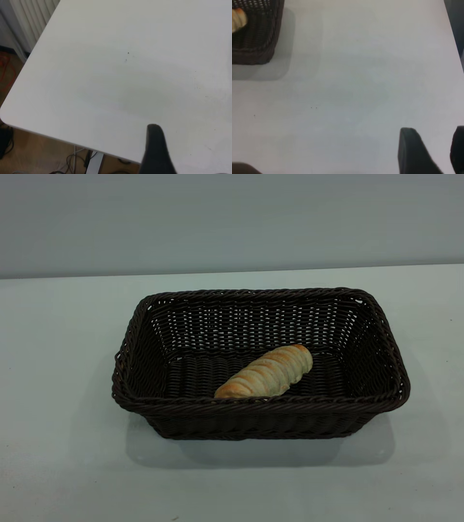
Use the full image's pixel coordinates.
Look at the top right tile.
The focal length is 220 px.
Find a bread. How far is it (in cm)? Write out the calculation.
Position in the image: (238, 20)
Endpoints: (240, 8), (240, 29)
Span in the image = 29 - 8 = 21 px
True span: about 4.2 cm
Distance from the camera = focal length * true span / span in the image = 220 * 4.2 / 21 = 44.0 cm
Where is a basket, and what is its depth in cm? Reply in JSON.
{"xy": [257, 40], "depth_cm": 48.5}
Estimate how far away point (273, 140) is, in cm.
40.7
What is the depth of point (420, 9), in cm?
56.9
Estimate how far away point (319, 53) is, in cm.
49.5
